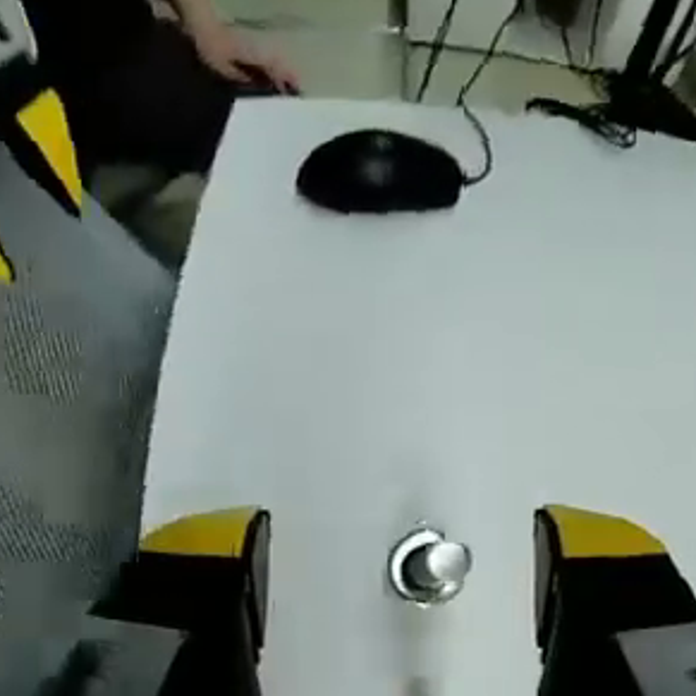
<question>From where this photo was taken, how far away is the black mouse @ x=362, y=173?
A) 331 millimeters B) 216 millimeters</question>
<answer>A)</answer>
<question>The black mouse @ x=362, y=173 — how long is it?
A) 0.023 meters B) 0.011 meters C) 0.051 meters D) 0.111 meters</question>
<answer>D)</answer>
